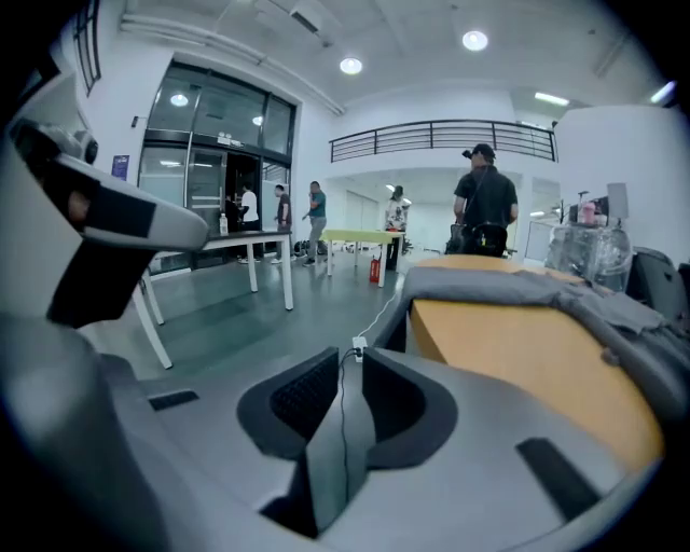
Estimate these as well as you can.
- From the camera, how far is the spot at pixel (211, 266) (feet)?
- About 9.6 ft
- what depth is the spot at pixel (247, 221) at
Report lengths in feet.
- About 10.9 ft
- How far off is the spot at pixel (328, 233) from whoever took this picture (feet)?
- About 8.0 ft
